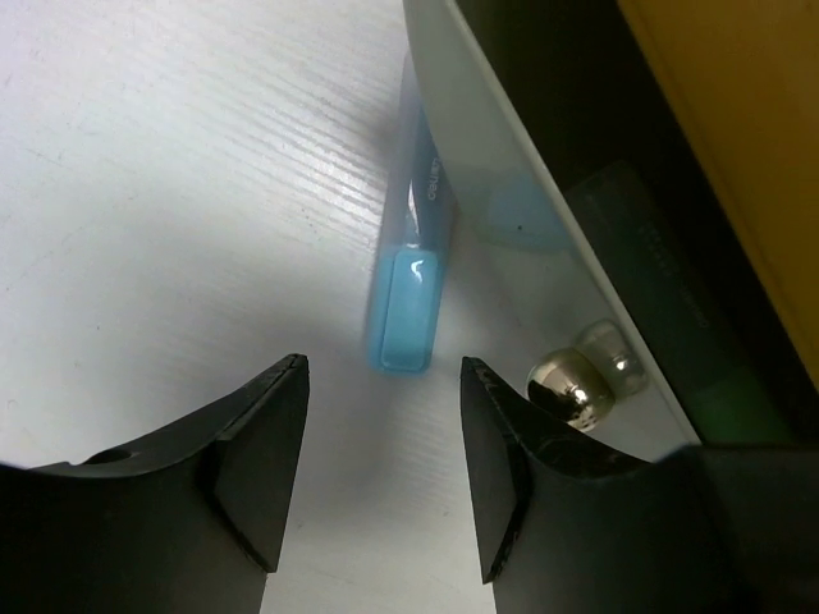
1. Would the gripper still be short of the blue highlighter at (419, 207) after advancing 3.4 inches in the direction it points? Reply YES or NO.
NO
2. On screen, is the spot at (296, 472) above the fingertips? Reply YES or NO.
NO
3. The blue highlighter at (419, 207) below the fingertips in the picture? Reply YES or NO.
NO
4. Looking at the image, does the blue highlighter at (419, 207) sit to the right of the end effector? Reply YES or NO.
YES
